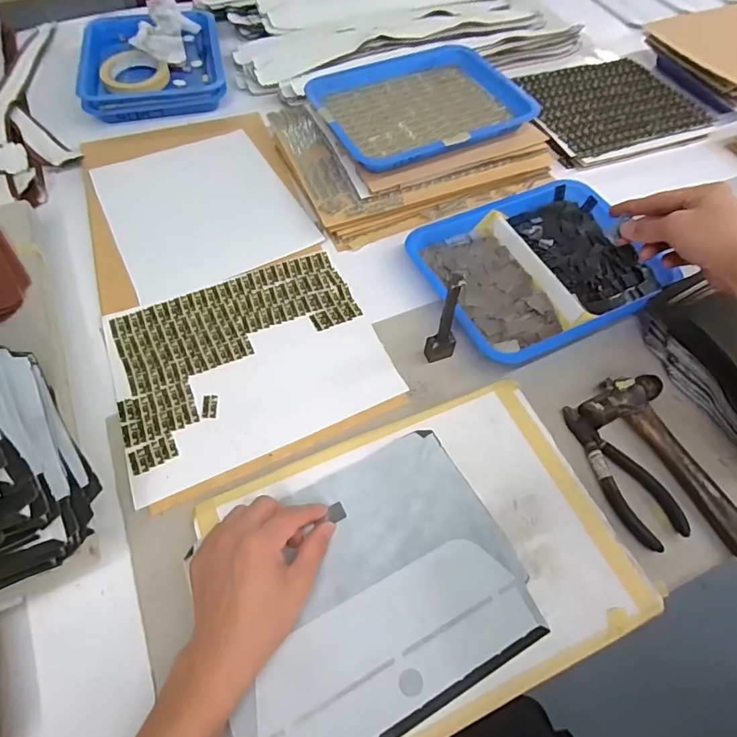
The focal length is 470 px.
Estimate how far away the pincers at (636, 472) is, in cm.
46.2
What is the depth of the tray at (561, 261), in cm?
57.5
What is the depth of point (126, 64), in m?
0.763
